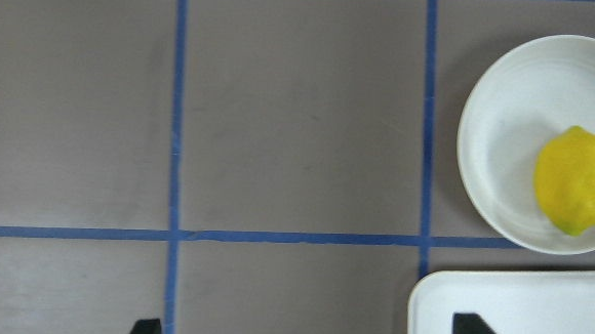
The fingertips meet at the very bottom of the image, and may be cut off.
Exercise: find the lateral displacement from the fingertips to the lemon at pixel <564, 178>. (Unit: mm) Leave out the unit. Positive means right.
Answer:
236
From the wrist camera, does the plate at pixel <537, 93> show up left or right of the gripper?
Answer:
right
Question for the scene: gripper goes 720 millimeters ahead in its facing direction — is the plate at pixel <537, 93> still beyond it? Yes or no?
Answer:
No.
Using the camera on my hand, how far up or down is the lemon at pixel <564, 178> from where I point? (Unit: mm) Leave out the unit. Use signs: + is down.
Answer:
-14
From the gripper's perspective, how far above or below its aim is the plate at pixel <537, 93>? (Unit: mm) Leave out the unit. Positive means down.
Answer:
-87
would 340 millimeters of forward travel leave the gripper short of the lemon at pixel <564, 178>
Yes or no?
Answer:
No.
